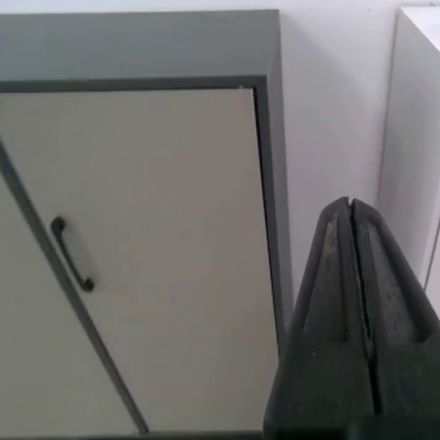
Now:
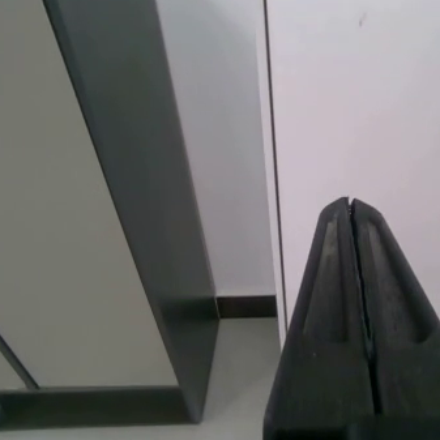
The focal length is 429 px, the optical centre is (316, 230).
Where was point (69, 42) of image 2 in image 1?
[268, 139]
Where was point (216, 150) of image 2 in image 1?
[318, 197]
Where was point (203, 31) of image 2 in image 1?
[323, 89]
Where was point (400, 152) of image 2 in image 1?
out of view
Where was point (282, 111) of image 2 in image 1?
out of view
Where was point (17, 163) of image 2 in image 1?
[187, 242]
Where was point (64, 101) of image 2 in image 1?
[248, 189]
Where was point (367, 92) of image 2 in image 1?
out of view
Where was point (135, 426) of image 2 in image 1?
out of view
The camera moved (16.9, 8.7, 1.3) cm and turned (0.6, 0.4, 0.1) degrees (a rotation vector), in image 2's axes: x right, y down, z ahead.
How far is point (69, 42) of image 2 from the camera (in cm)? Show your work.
In image 1: (268, 139)
Lens distortion: small
With the camera's turn undone = (268, 139) rotated by (-0.6, -0.4, -0.1) degrees = (265, 144)
Disparity in x = 265 - 69 = 196 px
Pixels from centre = 265 - 316 = -51 px
Depth = (focal length · move right - pixels from centre · move ahead) / disparity = (429 · 16.9 - (-51) · 1.3) / 196 = (7250.1 - (-66.3)) / 196 = 7316.4 / 196 = 37.3 cm
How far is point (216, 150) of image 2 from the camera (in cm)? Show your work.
In image 1: (318, 197)
Lens distortion: small
With the camera's turn undone = (318, 197) rotated by (-0.6, -0.4, -0.1) degrees = (315, 202)
Disparity in x = 315 - 216 = 99 px
Pixels from centre = 315 - 316 = -1 px
Depth = (focal length · move right - pixels from centre · move ahead) / disparity = (429 · 16.9 - (-1) · 1.3) / 99 = (7250.1 - (-1.3)) / 99 = 7251.4 / 99 = 73.2 cm
